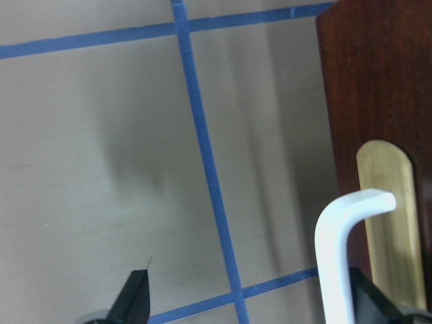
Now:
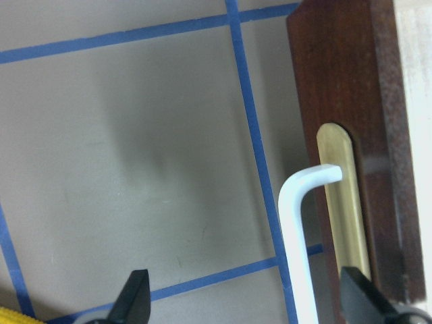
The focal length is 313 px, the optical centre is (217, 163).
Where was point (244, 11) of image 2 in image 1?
[194, 20]
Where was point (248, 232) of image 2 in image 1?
[199, 266]
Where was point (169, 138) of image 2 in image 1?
[107, 161]
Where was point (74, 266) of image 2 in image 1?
out of view
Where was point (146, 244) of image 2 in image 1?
[79, 282]
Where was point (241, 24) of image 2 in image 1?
[190, 34]
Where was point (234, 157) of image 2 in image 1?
[183, 182]
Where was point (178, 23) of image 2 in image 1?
[117, 32]
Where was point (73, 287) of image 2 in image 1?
out of view
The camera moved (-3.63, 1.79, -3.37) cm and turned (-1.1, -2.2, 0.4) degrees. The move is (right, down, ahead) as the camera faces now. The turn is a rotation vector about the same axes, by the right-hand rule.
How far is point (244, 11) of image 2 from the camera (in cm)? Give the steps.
Match in image 1: (194, 20)
Lens distortion: small
Corrected for the turn = (194, 20) rotated by (1.1, 2.2, -0.4) degrees = (205, 13)
Shift in x = 205 - 244 = -39 px
Pixels from centre = 205 - 217 = -12 px
Depth = (focal length * move right - pixels from centre * move ahead) / shift = (313 * (-3.63) - (-12) * (-3.37)) / (-39) = (-1136.19 - 40.44) / (-39) = -1176.63 / (-39) = 30.2 cm
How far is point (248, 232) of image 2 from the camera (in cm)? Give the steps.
Match in image 1: (199, 266)
Lens distortion: small
Corrected for the turn = (199, 266) rotated by (1.1, 2.2, -0.4) degrees = (212, 259)
Shift in x = 212 - 248 = -36 px
Pixels from centre = 212 - 217 = -5 px
Depth = (focal length * move right - pixels from centre * move ahead) / shift = (313 * (-3.63) - (-5) * (-3.37)) / (-36) = (-1136.19 - 16.85) / (-36) = -1153.04 / (-36) = 32.0 cm
